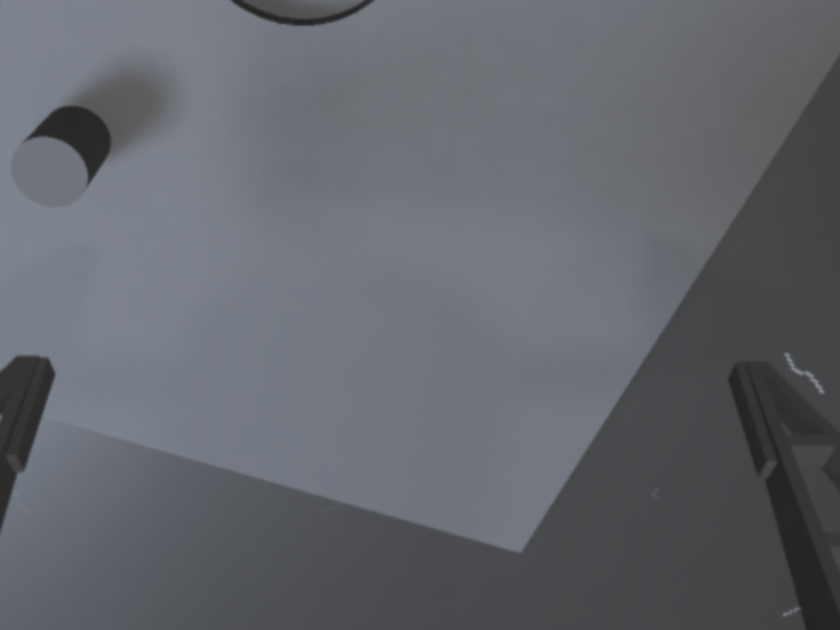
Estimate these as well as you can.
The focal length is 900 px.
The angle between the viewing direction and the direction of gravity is 30°.
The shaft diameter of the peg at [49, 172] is 13 millimeters.
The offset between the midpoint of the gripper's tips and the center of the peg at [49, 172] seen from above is 63 millimeters.
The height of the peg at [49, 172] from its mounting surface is 19 millimeters.
